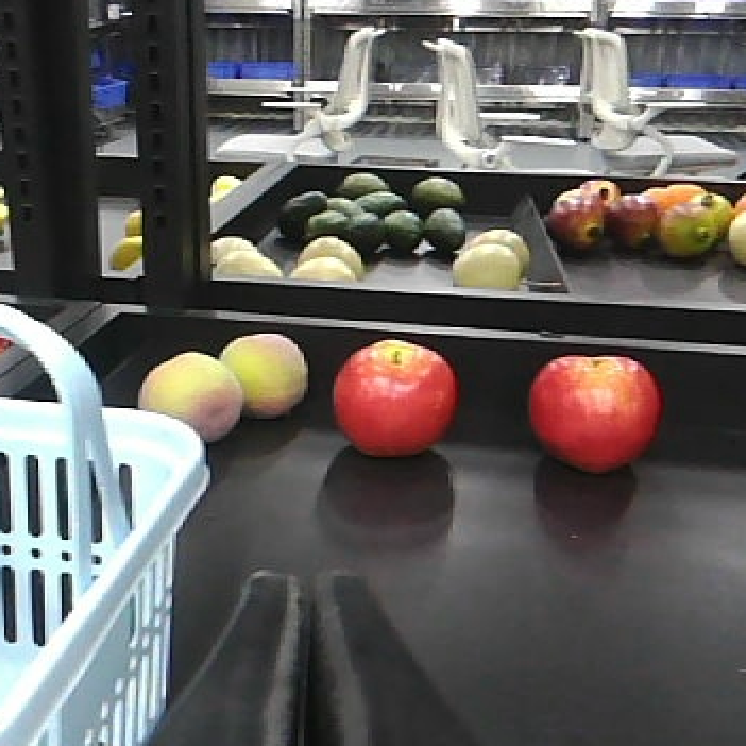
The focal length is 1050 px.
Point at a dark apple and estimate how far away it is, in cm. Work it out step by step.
Location: (630, 219)
Edges: (604, 221), (657, 221)
Size in the image = 657 − 604 = 53 px
Actual size ≈ 7.0 cm
Depth = focal length × actual size / size in the image = 1050 × 7.0 / 53 = 138.7 cm
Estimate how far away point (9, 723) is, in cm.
30.5
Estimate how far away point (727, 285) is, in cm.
131.3
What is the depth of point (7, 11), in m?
0.924
